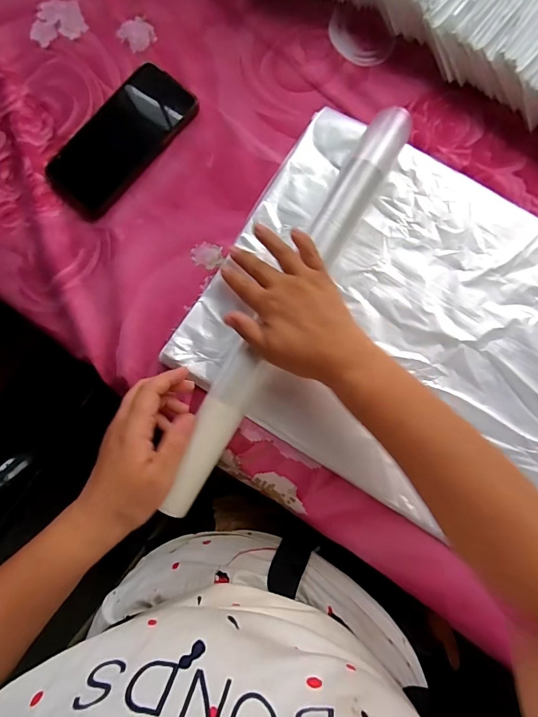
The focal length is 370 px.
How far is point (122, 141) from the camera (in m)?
0.382
